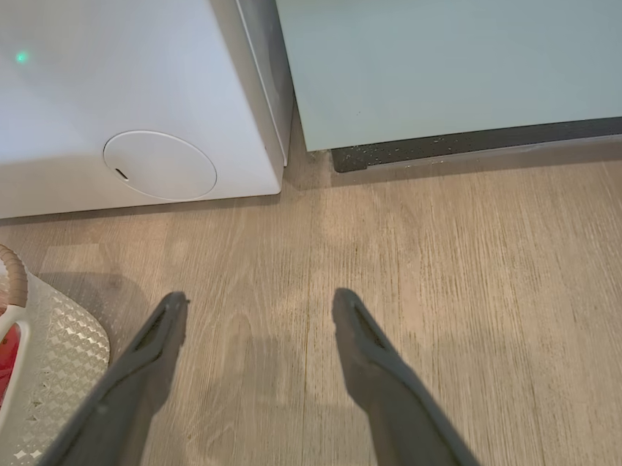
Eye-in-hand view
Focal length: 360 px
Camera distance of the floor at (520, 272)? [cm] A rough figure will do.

Approximately 35 cm

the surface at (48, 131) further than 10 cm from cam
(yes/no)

Yes

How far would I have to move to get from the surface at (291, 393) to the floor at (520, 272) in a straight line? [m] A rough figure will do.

Approximately 0.23 m

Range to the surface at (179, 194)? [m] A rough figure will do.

Approximately 0.39 m

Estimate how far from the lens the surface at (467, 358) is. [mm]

Approximately 316 mm

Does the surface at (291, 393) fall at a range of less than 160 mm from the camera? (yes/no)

No

